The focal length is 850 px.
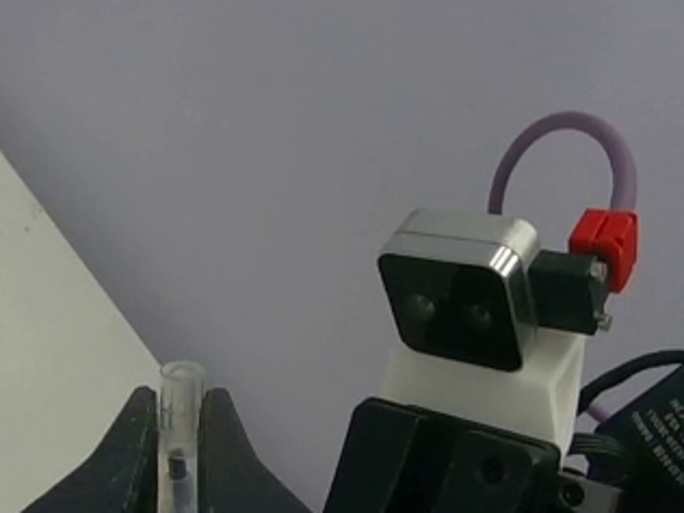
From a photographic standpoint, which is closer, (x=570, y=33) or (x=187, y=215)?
(x=570, y=33)

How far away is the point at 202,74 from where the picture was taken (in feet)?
2.60

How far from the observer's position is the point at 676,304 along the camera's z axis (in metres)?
0.71

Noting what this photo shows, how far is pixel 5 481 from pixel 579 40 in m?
0.55

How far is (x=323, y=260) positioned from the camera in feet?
2.54

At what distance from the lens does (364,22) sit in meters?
0.76

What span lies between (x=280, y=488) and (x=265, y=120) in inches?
27.59

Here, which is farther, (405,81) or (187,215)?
(187,215)

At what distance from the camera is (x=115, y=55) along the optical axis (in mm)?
814

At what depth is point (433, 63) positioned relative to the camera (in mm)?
745

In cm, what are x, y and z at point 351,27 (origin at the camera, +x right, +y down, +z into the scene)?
(0.6, -19.9, 76.0)

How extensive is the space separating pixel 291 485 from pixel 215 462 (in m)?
0.70

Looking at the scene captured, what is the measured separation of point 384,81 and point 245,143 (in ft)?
0.45

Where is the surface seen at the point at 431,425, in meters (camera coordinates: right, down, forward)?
(0.025, 0.049, 0.245)

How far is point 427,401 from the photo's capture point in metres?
0.26

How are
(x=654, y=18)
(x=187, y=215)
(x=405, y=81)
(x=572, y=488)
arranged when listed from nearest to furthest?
1. (x=572, y=488)
2. (x=654, y=18)
3. (x=405, y=81)
4. (x=187, y=215)

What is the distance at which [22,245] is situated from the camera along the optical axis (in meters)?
0.71

